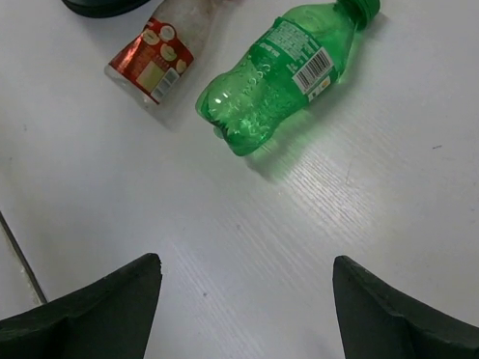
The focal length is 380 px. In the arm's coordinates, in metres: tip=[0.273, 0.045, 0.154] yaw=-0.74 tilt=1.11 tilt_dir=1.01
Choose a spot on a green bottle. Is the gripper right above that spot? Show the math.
Green bottle: pixel (275, 73)
Going straight down, the gripper lands at: (319, 279)
Error right in the image ≈ -0.016 m
Error up in the image ≈ 0.141 m
Image right, in the arm's axes = (cos(yaw), sin(yaw)) = (cos(-0.74), sin(-0.74)) = (0.738, -0.674)
Image up, in the arm's axes = (-sin(yaw), cos(yaw)) = (0.674, 0.738)
Move = error right × image right + error up × image up = -0.016 × (0.738, -0.674) + 0.141 × (0.674, 0.738) = (0.083, 0.115) m
Goal = tip + move = (0.273, 0.045) + (0.083, 0.115) = (0.356, 0.160) m
Distance to move = √(0.083² + 0.115²) = 0.142 m
Lined up (within 0.02 m)? 0.142 ≥ 0.02, so no
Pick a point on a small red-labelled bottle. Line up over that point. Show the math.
Small red-labelled bottle: pixel (159, 52)
Going straight down, the gripper lands at: (319, 279)
Error right in the image ≈ -0.124 m
Error up in the image ≈ 0.192 m
Image right, in the arm's axes = (cos(yaw), sin(yaw)) = (cos(-0.74), sin(-0.74)) = (0.738, -0.674)
Image up, in the arm's axes = (-sin(yaw), cos(yaw)) = (0.674, 0.738)
Move = error right × image right + error up × image up = -0.124 × (0.738, -0.674) + 0.192 × (0.674, 0.738) = (0.038, 0.225) m
Goal = tip + move = (0.273, 0.045) + (0.038, 0.225) = (0.311, 0.270) m
Distance to move = √(0.038² + 0.225²) = 0.228 m
Lined up to begin with (within 0.02 m)? 0.228 ≥ 0.02, so no
